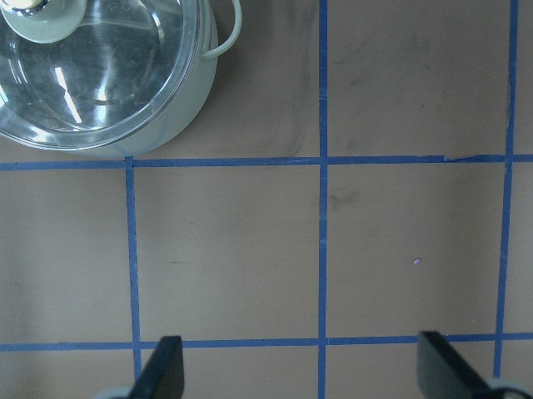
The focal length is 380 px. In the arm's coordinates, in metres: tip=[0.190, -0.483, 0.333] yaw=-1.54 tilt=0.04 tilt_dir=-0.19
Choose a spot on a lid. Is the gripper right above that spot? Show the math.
Lid: pixel (107, 82)
Spot straight below the gripper: (276, 232)
Error right in the picture ≈ -0.176 m
Error up in the picture ≈ 0.171 m
Picture right, in the arm's axes = (cos(yaw), sin(yaw)) = (cos(-1.54), sin(-1.54)) = (0.031, -1.000)
Picture up, in the arm's axes = (-sin(yaw), cos(yaw)) = (1.000, 0.031)
Move = error right · picture right + error up · picture up = -0.176 · (0.031, -1.000) + 0.171 · (1.000, 0.031) = (0.166, 0.181) m
New position = tip + move = (0.190, -0.483) + (0.166, 0.181) = (0.356, -0.302) m
Length of the move = √(0.166² + 0.181²) = 0.246 m
Lined up (within 0.02 m)? 0.246 ≥ 0.02, so no
